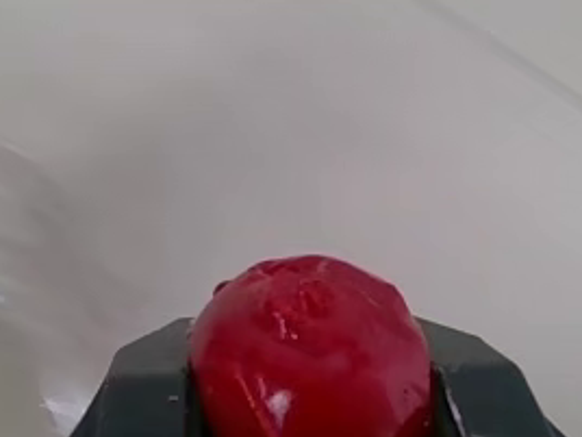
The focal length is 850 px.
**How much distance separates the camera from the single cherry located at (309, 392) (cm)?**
around 6.8 centimetres

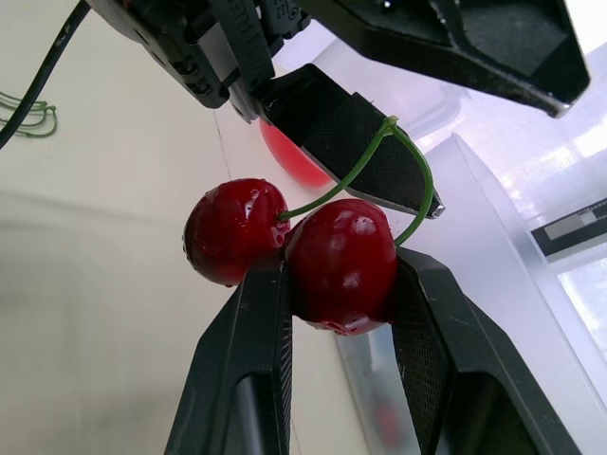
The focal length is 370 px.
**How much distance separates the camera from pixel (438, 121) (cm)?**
around 47.0 centimetres

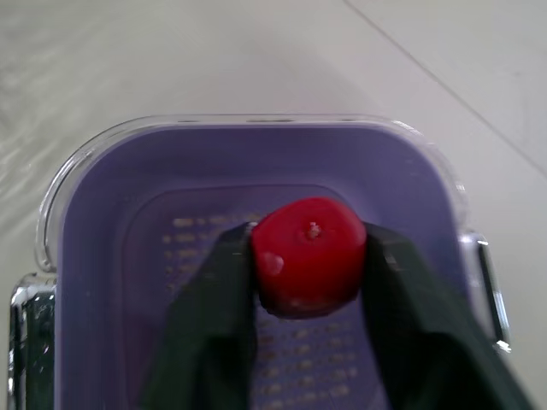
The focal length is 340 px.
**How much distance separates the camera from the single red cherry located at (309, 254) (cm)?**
around 7.6 centimetres

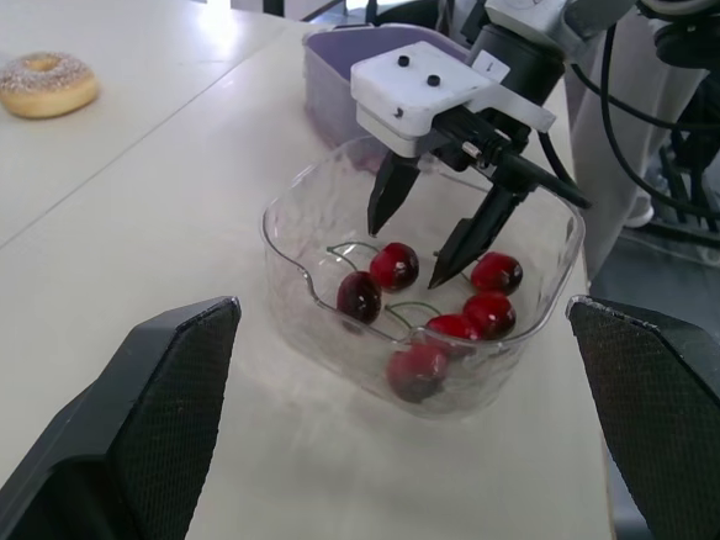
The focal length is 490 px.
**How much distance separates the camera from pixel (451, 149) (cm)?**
around 25.5 centimetres

